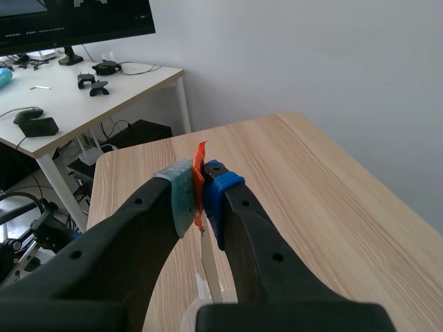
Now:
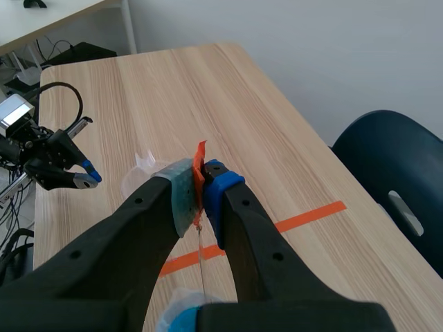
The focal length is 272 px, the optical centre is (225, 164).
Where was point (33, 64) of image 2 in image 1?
[94, 145]
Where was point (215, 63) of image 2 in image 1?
[278, 137]
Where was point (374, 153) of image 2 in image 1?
out of view
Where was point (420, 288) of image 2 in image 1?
out of view
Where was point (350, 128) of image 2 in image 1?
out of view
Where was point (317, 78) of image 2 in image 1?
[395, 143]
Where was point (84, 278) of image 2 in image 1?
on the gripper
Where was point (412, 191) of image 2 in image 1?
out of view
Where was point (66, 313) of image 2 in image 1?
on the gripper
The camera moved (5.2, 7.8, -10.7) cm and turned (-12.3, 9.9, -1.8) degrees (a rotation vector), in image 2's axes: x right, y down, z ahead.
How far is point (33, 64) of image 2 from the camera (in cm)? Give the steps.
Match in image 1: (94, 145)
Lens distortion: small
Without the rotation = (94, 145) rotated by (12.3, -9.9, 1.8) degrees = (24, 73)
Shift in x = 24 - 33 = -9 px, too small to triangulate
Depth by eye ≈ 139.4 cm
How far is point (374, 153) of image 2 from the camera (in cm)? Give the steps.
Match in image 1: out of view, so can't triangulate
Depth by eye ≈ 60.7 cm
